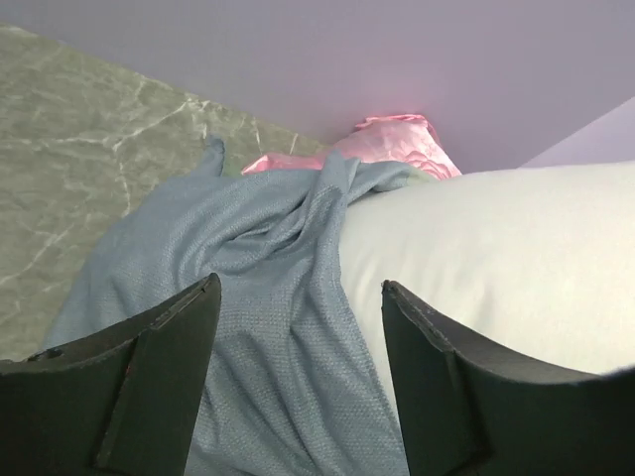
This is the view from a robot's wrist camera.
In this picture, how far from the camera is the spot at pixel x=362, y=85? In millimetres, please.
around 683 millimetres
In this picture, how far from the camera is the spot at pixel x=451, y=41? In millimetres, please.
around 621 millimetres
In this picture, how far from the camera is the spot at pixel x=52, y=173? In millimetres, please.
around 465 millimetres
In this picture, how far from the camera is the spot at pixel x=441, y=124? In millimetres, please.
around 787 millimetres
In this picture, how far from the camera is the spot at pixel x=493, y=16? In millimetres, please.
around 588 millimetres
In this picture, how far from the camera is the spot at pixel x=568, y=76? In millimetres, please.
around 707 millimetres
